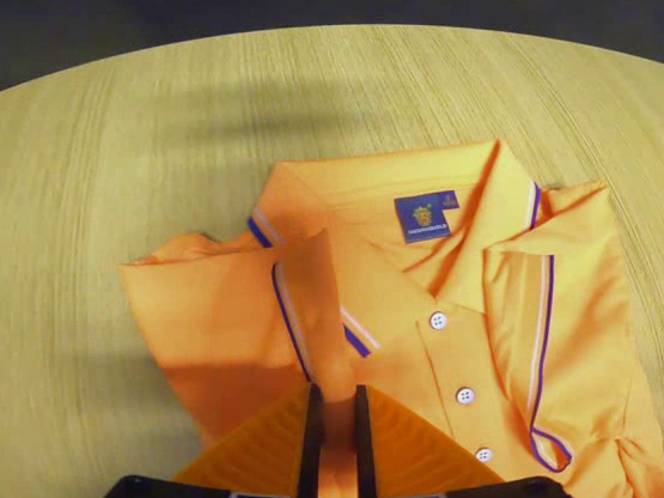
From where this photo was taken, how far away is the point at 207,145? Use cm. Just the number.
23.7
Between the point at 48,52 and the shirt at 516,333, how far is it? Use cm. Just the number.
42.8
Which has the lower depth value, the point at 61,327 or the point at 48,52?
point at 61,327
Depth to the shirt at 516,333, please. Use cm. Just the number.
18.0
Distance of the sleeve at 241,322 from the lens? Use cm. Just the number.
18.0
